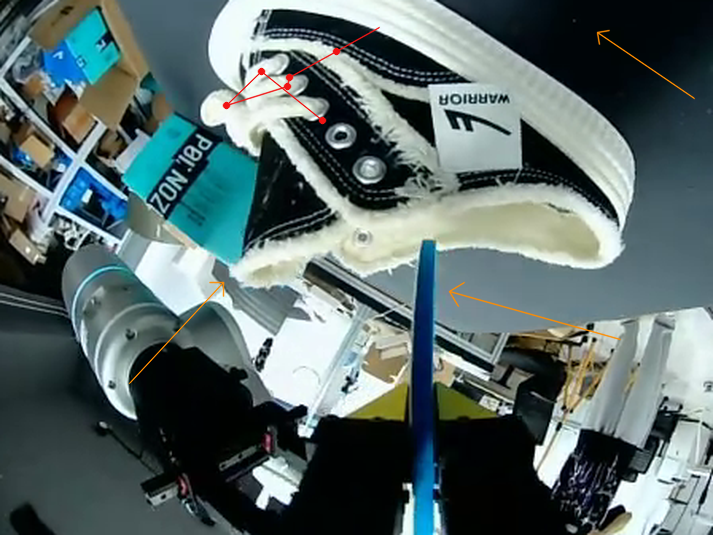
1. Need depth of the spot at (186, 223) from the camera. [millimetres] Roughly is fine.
438 mm
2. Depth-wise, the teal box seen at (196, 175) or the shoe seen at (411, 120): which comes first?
The shoe
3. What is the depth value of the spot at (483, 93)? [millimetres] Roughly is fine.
110 mm
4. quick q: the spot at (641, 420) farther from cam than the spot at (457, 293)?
Yes
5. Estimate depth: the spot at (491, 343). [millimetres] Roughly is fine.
1391 mm
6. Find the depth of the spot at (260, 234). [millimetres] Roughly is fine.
128 mm
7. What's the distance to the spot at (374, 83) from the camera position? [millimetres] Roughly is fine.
120 mm
